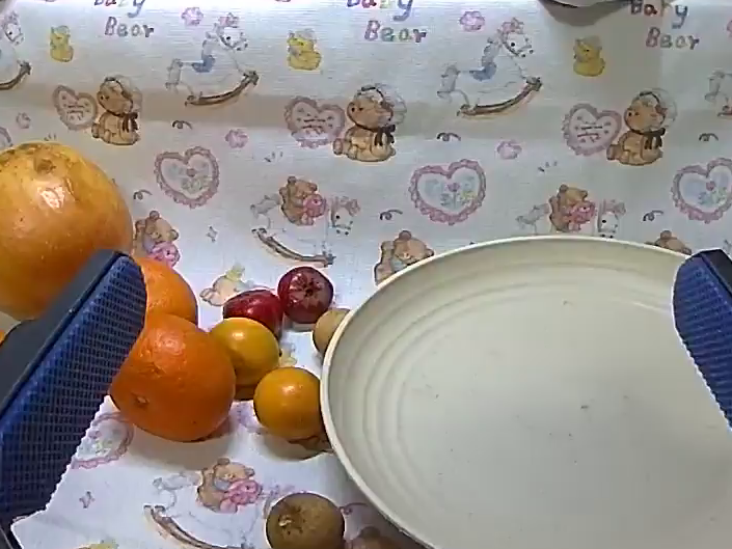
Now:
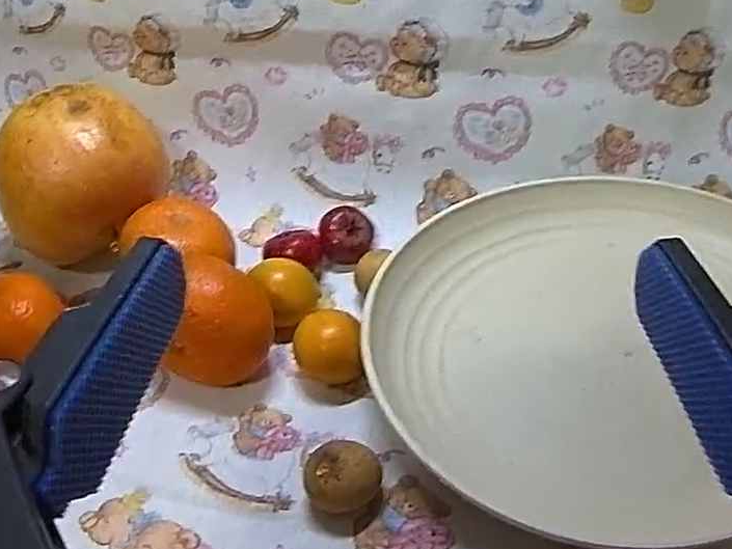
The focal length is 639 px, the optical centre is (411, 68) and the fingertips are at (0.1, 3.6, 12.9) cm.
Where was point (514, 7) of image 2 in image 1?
[468, 73]
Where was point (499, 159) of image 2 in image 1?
[455, 220]
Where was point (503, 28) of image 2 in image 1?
[457, 93]
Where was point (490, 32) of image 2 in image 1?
[445, 97]
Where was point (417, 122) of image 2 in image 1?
[374, 186]
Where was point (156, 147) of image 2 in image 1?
[119, 207]
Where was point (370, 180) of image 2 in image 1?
[328, 241]
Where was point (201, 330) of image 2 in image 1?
[164, 386]
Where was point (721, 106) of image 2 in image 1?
[673, 164]
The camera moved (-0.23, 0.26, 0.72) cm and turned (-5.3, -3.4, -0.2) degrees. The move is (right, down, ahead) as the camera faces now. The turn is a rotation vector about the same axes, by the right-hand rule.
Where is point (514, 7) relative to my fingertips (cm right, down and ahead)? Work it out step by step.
Same point in image 1: (468, 73)
Lens distortion: small
Without the rotation = (468, 73) rotated by (5.3, 3.4, 0.2) degrees = (507, 14)
Shift in x = 507 - 514 = -7 px, too small to triangulate
Depth by eye: about 28.3 cm
Right of the camera = (x - centre x) * depth / focal length = (514 - 411) * 28.3 / 639 = 4.6 cm
Down from the camera = (y - centre y) * depth / focal length = (7 - 68) * 28.3 / 639 = -2.7 cm
From the fingertips = (right, down, depth) - fingertips = (4.6, -2.7, 28.3) - (0.1, 3.6, 12.9) = (4.5, -6.3, 15.4) cm
Is that point where the fingertips would close? no
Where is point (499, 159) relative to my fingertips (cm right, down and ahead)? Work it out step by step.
Same point in image 1: (455, 220)
Lens distortion: small
Without the rotation = (455, 220) rotated by (5.3, 3.4, 0.2) degrees = (492, 160)
Shift in x = 492 - 499 = -7 px, too small to triangulate
Depth by eye: about 30.2 cm
Right of the camera = (x - centre x) * depth / focal length = (499 - 411) * 30.2 / 639 = 4.2 cm
Down from the camera = (y - centre y) * depth / focal length = (159 - 68) * 30.2 / 639 = 4.3 cm
From the fingertips = (right, down, depth) - fingertips = (4.2, 4.3, 30.2) - (0.1, 3.6, 12.9) = (4.1, 0.7, 17.3) cm
Is that point where the fingertips would close? no
